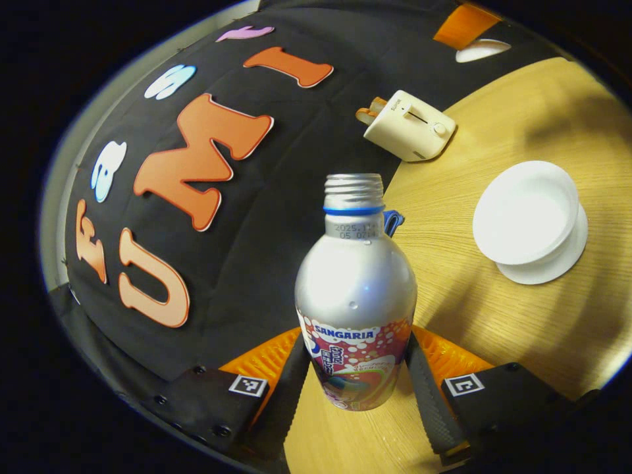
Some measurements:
Depth reading at the spot at pixel (x=389, y=359)?
About 9.2 centimetres
Can you tell how far the spot at pixel (x=432, y=255) is from the camera?
About 23.6 centimetres
How far apart are the spot at pixel (x=280, y=136) and the spot at pixel (x=369, y=259) in real space, point to point?
About 51.4 centimetres
